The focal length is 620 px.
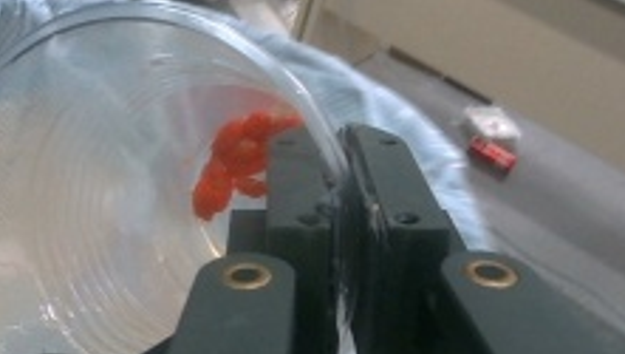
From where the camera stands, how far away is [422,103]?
204.0 centimetres

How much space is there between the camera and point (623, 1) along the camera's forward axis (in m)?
1.230

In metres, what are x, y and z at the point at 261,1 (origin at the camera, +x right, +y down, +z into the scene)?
(-0.150, -0.514, 1.761)

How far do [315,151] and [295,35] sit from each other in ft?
5.434

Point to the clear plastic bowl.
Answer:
[83, 205]

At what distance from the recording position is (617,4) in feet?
4.115

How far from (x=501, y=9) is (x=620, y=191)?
2.899ft

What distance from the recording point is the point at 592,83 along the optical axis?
4.466 feet

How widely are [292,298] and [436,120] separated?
1966 millimetres

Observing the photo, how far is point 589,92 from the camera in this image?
4.503ft

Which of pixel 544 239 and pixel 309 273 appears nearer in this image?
pixel 309 273

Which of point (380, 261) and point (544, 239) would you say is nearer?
point (380, 261)

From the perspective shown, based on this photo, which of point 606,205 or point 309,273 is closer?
point 309,273

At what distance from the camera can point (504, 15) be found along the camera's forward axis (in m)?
1.391

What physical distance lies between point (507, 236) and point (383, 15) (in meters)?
0.660

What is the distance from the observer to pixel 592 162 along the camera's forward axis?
203.9 centimetres

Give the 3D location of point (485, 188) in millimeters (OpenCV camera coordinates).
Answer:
(487, 28, 1790)

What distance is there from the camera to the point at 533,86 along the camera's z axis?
56.58 inches
